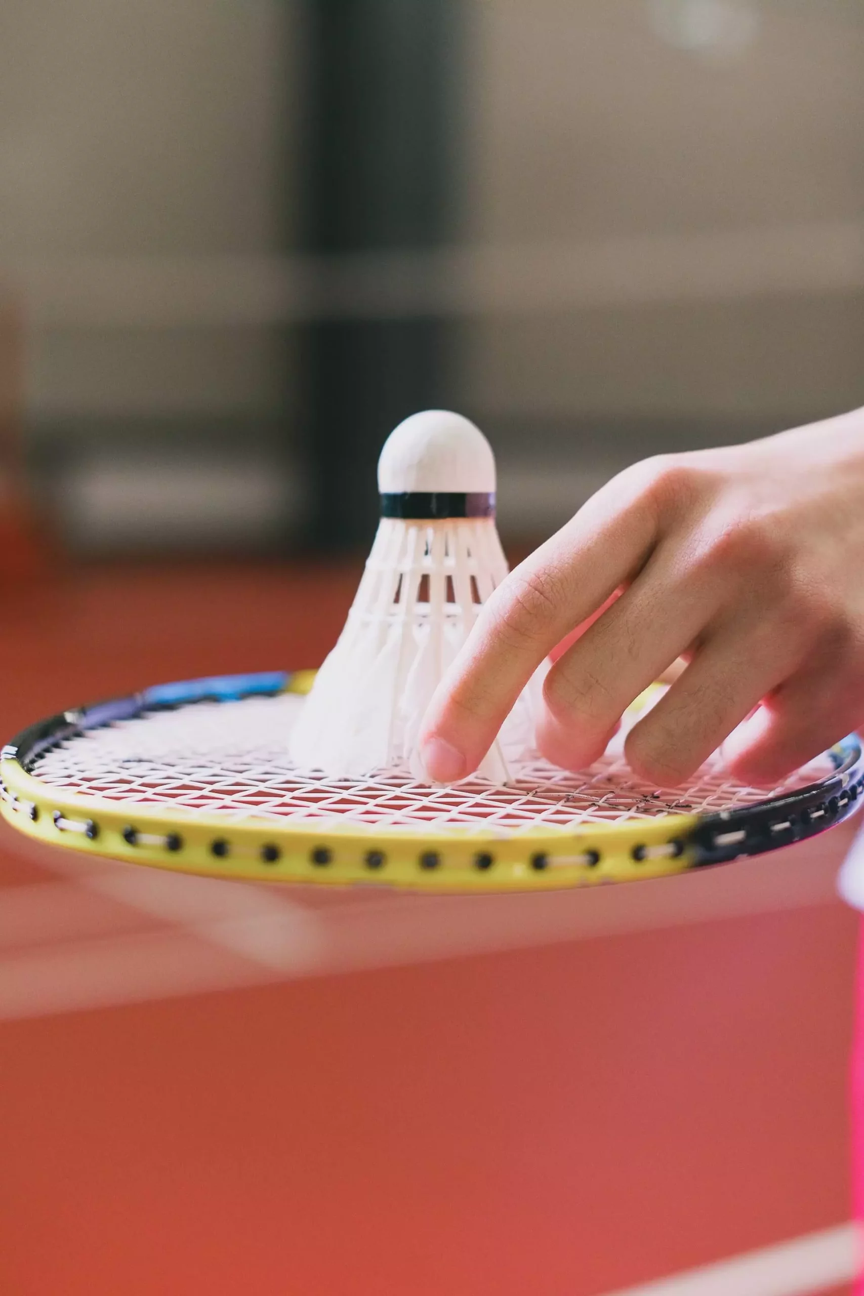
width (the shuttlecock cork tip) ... 1.0 in
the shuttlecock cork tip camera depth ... 19.1 in
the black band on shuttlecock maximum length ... 1.0 in
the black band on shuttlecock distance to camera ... 19.3 in
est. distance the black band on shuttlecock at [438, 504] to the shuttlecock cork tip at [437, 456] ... 0.5 in
